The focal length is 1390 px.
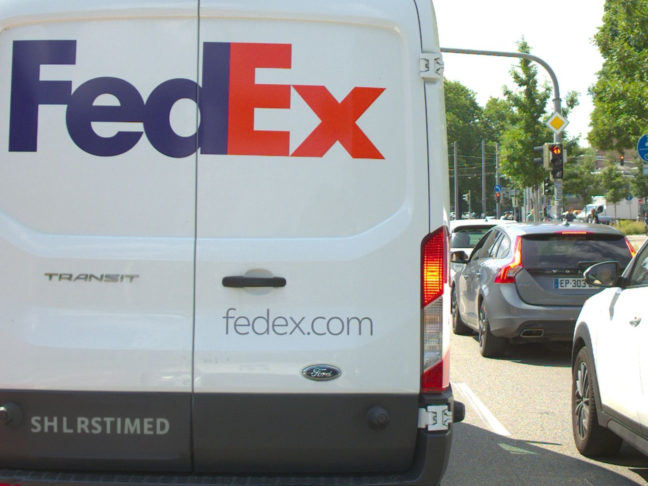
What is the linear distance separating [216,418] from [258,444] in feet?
0.60

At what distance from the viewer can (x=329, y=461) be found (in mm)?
5148

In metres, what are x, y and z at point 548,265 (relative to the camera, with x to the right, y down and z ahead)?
(2.28, 0.23, 14.15)

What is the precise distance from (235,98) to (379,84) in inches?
21.7

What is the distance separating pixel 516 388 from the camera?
12478mm

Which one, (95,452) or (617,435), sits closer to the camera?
(95,452)

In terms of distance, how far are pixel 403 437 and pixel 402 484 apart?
17 cm

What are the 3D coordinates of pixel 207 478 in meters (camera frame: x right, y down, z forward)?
(-0.43, 0.86, 5.11)

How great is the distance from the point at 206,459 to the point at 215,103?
1.31 metres

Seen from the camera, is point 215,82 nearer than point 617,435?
Yes

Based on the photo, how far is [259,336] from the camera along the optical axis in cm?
513

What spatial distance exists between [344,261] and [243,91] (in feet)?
2.43

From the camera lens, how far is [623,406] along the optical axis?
8.07 meters

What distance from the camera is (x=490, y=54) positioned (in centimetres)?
3282

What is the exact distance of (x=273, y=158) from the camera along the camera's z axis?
17.0 ft

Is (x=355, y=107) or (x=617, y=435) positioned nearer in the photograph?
(x=355, y=107)

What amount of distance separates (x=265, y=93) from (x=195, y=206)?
0.50 metres

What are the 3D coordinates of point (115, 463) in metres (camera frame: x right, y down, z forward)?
(-0.77, 0.81, 5.10)

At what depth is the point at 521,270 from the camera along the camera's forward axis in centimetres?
1433

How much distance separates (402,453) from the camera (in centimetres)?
515

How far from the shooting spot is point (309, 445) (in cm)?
506
